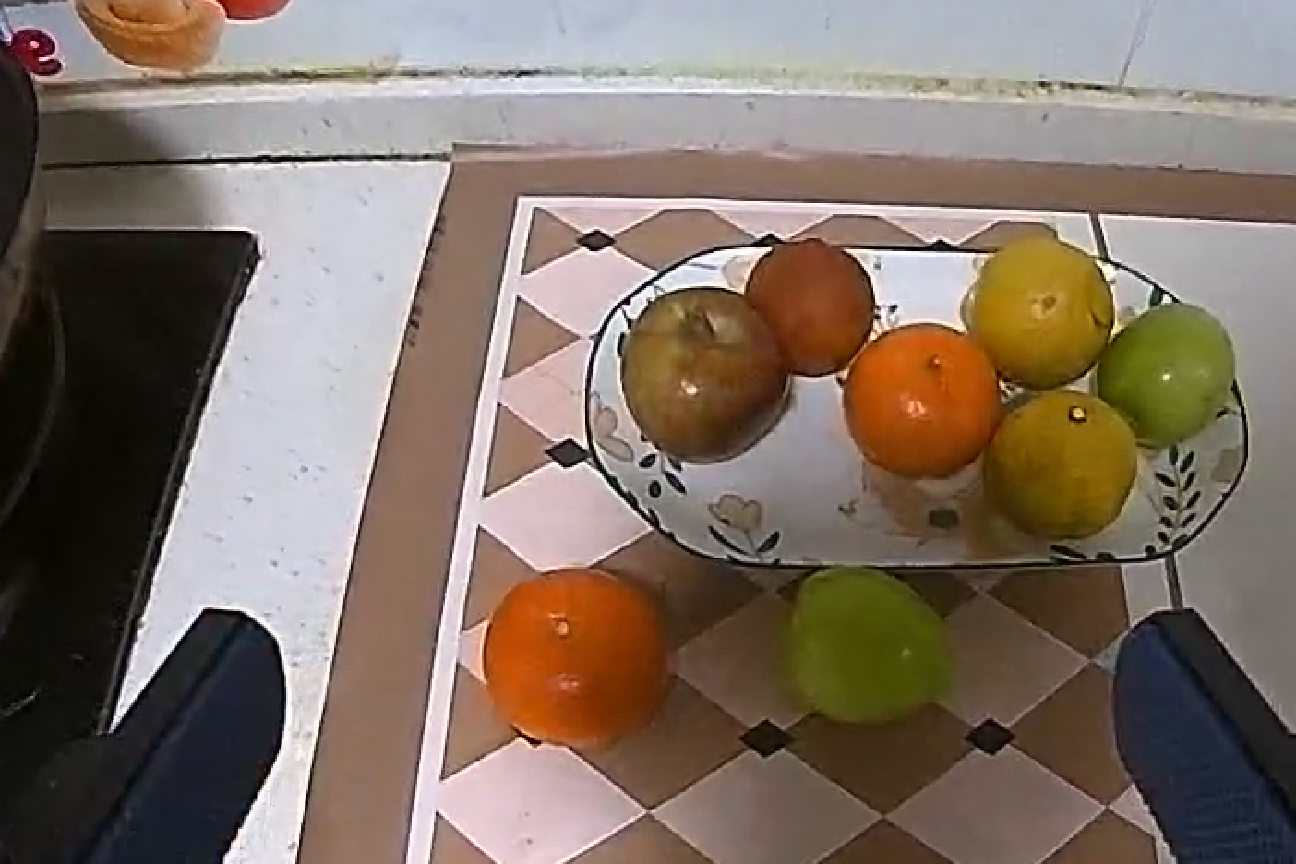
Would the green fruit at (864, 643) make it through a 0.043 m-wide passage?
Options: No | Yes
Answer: No
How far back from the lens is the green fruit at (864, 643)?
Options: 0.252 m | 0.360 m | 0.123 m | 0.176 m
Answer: 0.360 m
